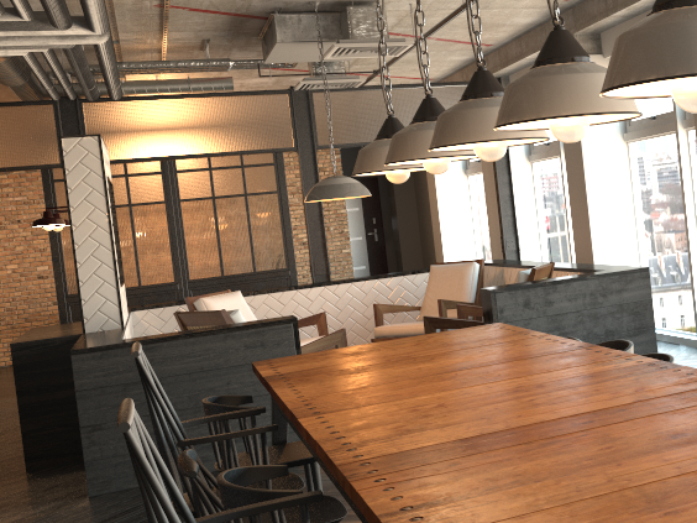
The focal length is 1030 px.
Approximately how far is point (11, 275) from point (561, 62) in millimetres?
13594

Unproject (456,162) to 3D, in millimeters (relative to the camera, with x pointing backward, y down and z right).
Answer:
(-14825, -1385, 1457)

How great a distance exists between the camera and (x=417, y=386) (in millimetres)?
3654

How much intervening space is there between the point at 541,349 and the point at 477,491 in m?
1.94

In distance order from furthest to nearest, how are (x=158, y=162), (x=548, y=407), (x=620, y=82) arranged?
1. (x=158, y=162)
2. (x=548, y=407)
3. (x=620, y=82)

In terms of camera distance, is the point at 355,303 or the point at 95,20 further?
the point at 355,303

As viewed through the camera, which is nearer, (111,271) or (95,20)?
(95,20)

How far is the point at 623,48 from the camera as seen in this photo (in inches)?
69.1

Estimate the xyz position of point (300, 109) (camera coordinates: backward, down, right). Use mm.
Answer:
(-10903, -1509, -439)

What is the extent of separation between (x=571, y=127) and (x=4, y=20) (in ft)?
16.8

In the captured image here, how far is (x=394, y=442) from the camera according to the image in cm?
281

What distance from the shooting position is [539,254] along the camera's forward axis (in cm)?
1217

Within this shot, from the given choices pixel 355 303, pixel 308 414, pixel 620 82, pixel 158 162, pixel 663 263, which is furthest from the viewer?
pixel 158 162

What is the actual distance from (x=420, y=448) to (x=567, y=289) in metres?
4.48

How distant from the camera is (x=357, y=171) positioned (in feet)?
14.3

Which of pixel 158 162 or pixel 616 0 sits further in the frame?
pixel 158 162

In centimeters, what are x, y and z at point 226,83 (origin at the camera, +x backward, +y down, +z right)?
(-1149, -183, -117)

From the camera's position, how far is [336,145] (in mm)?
10938

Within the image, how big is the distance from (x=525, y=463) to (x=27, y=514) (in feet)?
15.1

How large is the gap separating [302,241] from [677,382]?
12906mm

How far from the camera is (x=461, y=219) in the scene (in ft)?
48.7

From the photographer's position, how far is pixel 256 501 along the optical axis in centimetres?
287

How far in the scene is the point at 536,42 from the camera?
10259 millimetres
